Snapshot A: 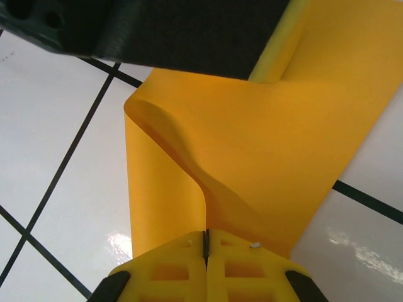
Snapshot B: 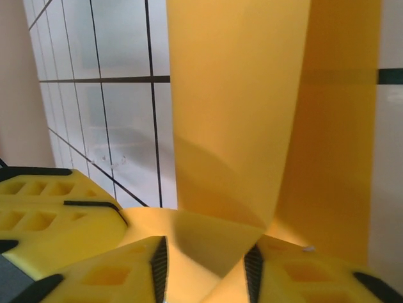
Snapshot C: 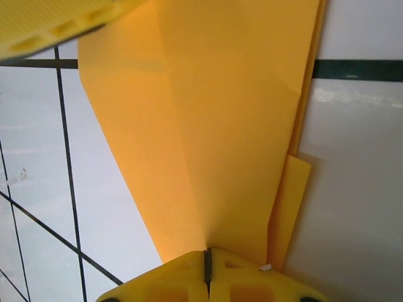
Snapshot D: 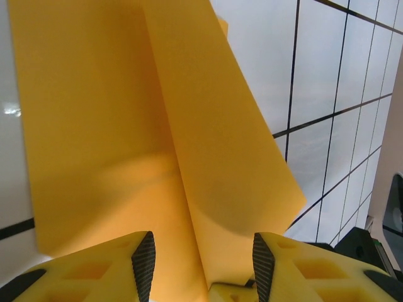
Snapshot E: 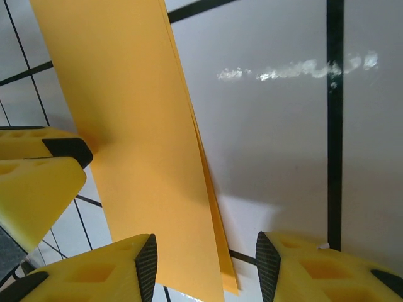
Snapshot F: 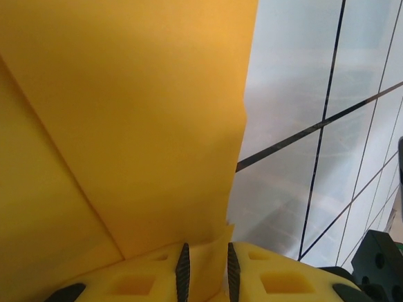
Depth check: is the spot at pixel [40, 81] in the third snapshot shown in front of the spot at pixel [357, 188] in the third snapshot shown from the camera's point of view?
no
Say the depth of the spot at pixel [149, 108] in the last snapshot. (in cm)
6.7 cm
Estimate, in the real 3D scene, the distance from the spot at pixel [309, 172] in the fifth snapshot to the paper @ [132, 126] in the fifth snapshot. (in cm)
8.6 cm
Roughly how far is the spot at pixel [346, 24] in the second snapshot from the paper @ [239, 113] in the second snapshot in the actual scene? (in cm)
4.7 cm
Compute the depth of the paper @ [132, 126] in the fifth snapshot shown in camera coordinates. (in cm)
12.6 cm
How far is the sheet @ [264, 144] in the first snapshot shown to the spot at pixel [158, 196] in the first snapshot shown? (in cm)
5.1 cm
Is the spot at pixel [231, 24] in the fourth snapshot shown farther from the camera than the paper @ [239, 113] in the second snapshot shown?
yes
